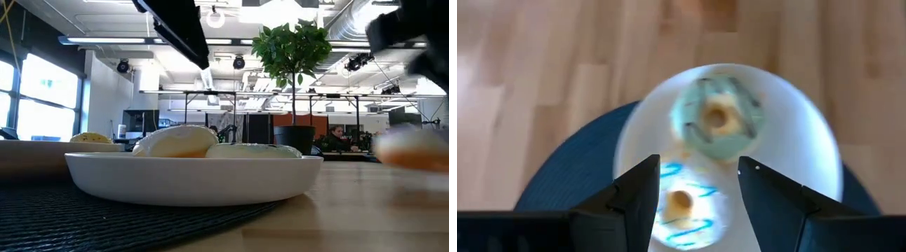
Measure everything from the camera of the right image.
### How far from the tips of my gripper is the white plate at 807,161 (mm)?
Roughly 155 mm.

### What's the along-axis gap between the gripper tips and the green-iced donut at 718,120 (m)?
Around 0.102 m to go.

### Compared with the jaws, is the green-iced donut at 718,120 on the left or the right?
Right, that's it.

